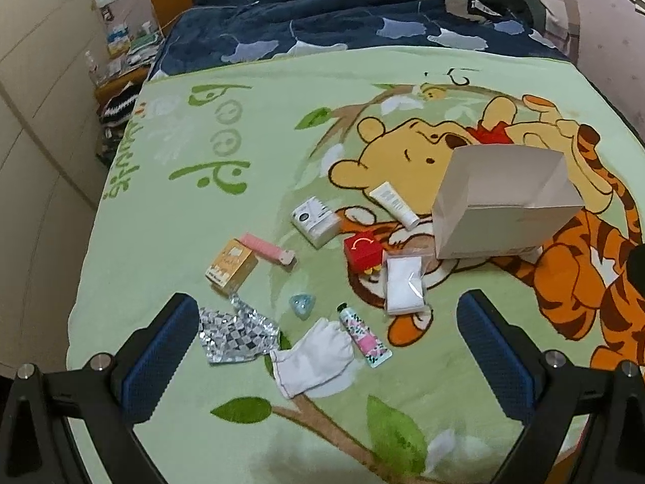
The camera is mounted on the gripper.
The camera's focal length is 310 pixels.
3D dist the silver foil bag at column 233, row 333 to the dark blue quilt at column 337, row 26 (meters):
1.060
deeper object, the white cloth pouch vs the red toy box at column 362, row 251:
red toy box
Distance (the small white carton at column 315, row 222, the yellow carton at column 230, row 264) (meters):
0.160
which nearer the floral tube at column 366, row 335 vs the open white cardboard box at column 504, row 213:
open white cardboard box
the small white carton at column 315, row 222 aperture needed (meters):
0.081
